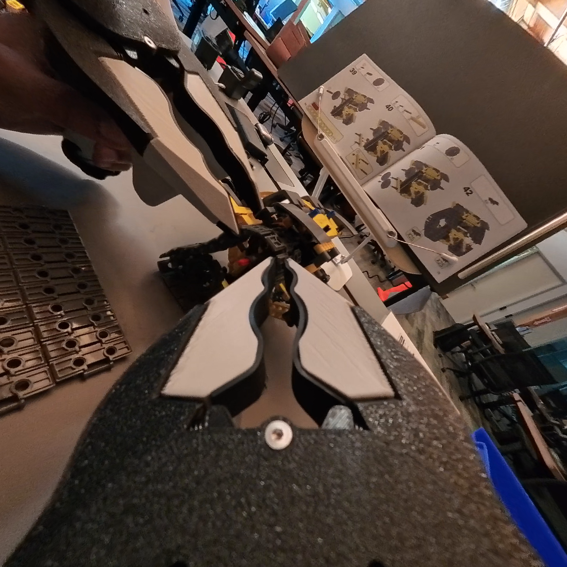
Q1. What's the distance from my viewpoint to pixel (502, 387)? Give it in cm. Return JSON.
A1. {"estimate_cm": 310.1}

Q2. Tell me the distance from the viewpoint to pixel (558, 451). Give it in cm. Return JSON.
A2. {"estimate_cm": 155.9}

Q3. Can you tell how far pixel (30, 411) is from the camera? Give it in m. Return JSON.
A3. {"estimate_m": 0.119}

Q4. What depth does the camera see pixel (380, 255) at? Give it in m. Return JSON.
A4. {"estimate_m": 4.288}

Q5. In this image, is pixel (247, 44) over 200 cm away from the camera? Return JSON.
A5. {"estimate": true}

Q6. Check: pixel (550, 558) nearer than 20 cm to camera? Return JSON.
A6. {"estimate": false}

